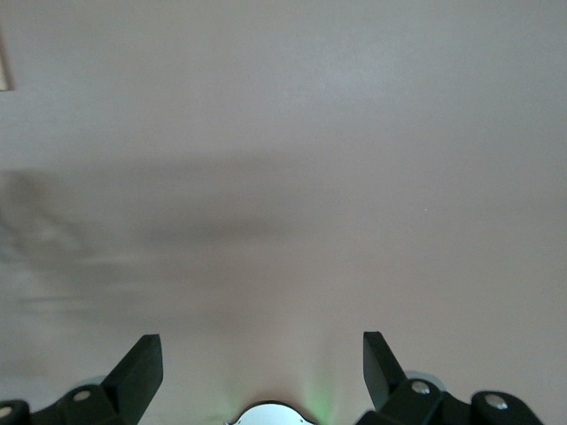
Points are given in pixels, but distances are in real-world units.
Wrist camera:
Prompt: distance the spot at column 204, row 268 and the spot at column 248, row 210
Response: 0.13 m

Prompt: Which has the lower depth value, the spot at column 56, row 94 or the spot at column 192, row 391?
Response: the spot at column 56, row 94

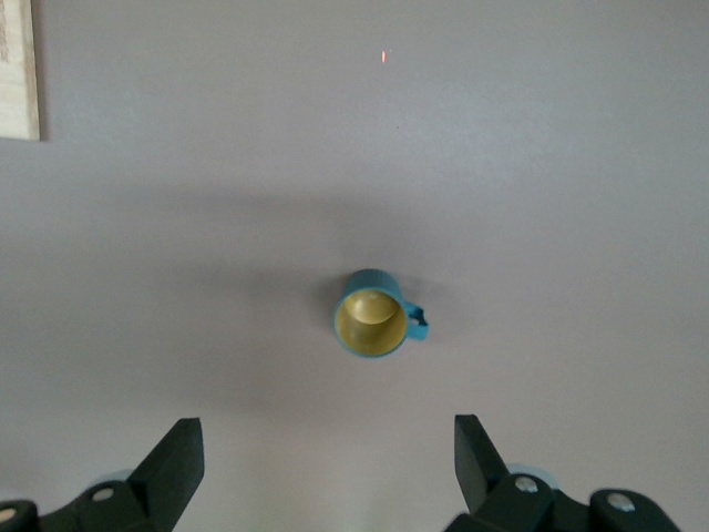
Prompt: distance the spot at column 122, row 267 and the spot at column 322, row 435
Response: 0.36 m

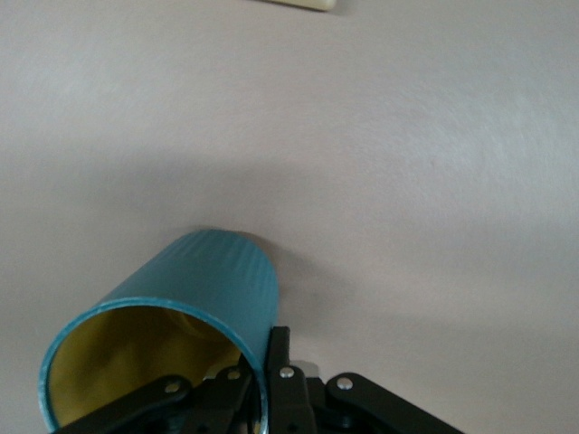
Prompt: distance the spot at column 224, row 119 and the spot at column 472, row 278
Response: 0.17 m

